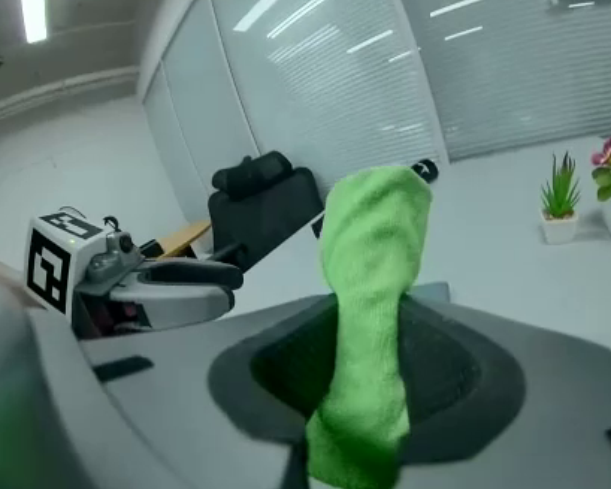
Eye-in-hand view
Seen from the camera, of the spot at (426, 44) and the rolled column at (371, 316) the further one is the spot at (426, 44).
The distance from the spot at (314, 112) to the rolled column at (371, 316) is 109.4 cm.
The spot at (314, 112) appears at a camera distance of 97.3 cm.
